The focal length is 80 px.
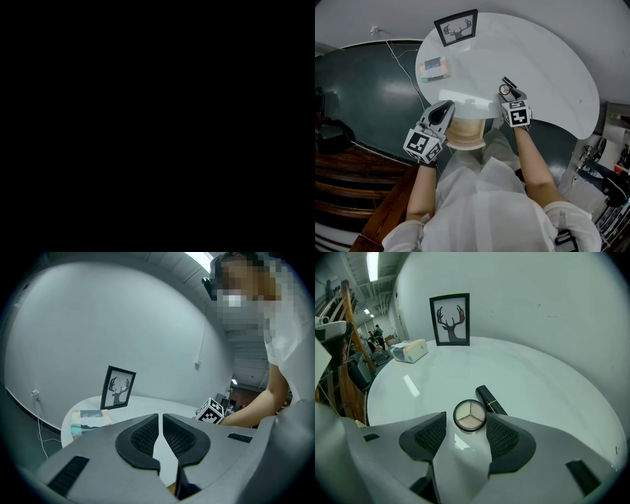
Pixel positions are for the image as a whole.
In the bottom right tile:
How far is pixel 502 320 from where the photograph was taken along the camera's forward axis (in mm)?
390

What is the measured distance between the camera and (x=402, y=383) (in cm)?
16.6

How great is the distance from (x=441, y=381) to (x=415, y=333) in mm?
1847

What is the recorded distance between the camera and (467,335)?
31.2cm

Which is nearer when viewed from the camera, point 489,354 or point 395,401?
point 395,401

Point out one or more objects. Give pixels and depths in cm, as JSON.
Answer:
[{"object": "tube", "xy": [489, 400], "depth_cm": 12.8}, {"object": "compact", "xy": [469, 416], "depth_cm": 9.9}]

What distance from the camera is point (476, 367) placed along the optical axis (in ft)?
0.733

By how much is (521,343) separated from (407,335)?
106.18 inches

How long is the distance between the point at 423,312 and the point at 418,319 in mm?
292

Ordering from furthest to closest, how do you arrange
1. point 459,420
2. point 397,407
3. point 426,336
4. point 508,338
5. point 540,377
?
point 426,336, point 508,338, point 540,377, point 397,407, point 459,420

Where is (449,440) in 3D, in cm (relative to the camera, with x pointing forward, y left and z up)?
(9.6, 3.0, -8.8)

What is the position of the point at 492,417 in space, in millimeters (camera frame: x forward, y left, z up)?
(83, -22, -42)

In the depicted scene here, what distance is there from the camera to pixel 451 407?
13.5 cm

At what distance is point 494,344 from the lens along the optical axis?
0.370m

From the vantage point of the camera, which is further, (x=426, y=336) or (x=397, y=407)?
(x=426, y=336)

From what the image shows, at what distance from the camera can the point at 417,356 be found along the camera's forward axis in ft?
0.785

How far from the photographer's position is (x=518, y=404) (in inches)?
5.60

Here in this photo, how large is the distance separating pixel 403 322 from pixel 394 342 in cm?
261.1
